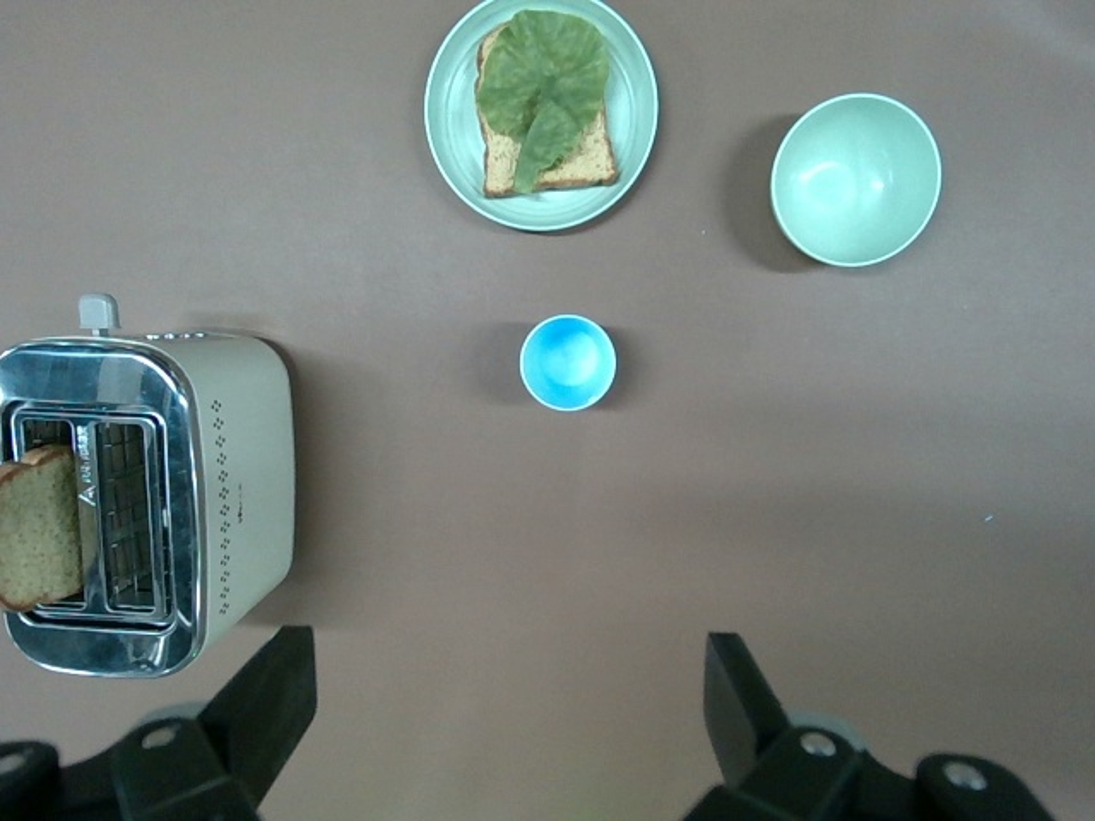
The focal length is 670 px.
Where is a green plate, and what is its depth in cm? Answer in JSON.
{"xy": [454, 135], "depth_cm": 57.7}
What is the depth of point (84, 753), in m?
0.697
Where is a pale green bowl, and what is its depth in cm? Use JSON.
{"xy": [858, 170], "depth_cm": 56.7}
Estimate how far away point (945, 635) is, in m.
0.637
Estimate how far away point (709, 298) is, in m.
0.601
